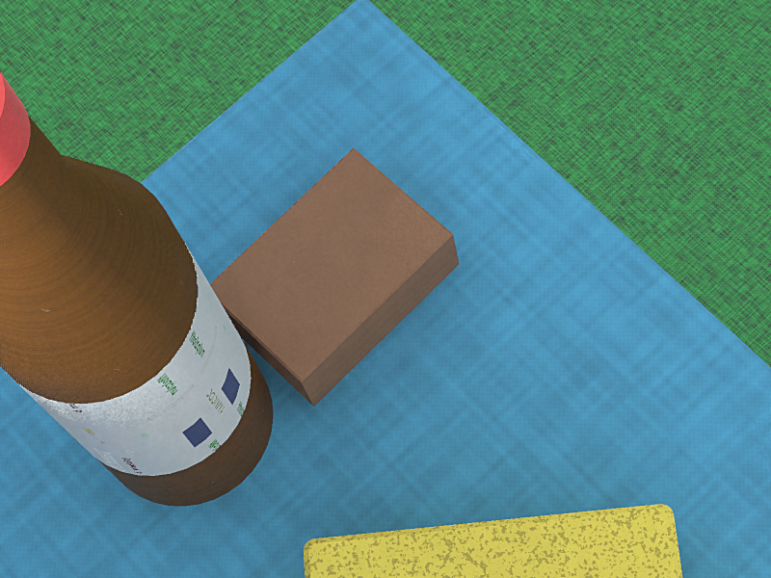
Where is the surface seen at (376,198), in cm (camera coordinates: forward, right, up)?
(55.3, -0.3, 3.0)

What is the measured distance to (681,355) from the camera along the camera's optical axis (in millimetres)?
551

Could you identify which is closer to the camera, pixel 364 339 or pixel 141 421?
pixel 141 421

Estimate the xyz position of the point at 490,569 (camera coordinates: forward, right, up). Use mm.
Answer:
(502, 32, -85)

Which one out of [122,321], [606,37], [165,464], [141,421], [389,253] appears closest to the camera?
[122,321]

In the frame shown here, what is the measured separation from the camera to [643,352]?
0.553 m

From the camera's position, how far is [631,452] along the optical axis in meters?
0.541

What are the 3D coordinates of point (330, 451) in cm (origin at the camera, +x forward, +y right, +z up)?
(55.3, -1.8, -5.4)

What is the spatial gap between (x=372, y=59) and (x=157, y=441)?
186 mm

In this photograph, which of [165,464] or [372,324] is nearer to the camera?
[165,464]

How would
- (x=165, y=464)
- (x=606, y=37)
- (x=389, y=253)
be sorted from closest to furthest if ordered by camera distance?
(x=165, y=464)
(x=389, y=253)
(x=606, y=37)

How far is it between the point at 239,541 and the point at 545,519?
0.344ft

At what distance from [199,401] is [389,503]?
0.092 m

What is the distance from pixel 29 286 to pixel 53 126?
41.62 inches

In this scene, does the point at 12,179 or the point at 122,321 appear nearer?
the point at 12,179

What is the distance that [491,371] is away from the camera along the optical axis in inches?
21.91

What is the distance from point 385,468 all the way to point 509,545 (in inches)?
2.39

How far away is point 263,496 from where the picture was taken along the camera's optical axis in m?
0.550

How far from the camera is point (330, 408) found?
55.8 cm

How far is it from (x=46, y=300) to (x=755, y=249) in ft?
3.229

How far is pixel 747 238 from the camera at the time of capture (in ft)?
4.318

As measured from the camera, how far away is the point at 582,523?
0.504m

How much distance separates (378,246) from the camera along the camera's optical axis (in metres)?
0.547
